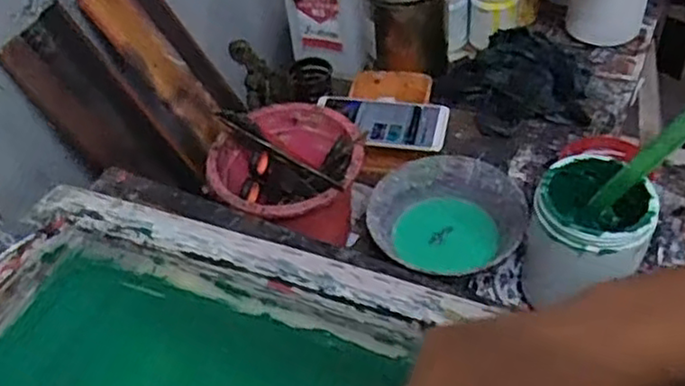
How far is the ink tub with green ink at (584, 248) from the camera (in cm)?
63.6
